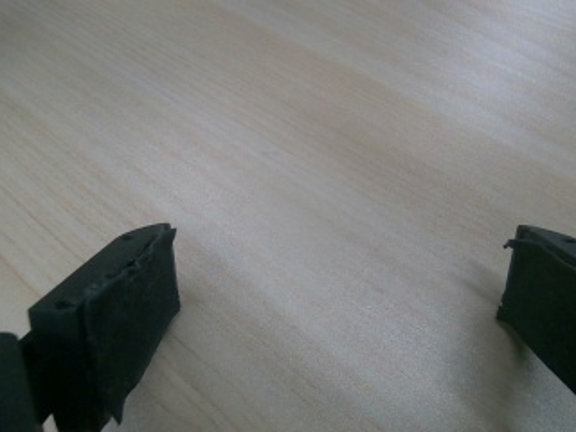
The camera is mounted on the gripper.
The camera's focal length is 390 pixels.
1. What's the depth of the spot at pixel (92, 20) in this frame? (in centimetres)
Maybe 16.0 cm.
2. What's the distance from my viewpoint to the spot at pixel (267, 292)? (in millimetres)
Estimated at 104 mm.
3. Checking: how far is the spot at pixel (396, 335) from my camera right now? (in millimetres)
The camera is 98 mm from the spot at pixel (396, 335).
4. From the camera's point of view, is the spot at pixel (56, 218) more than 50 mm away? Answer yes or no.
yes
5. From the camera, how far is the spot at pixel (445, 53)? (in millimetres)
Approximately 146 mm.
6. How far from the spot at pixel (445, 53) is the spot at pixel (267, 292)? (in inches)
I get 4.5 in.
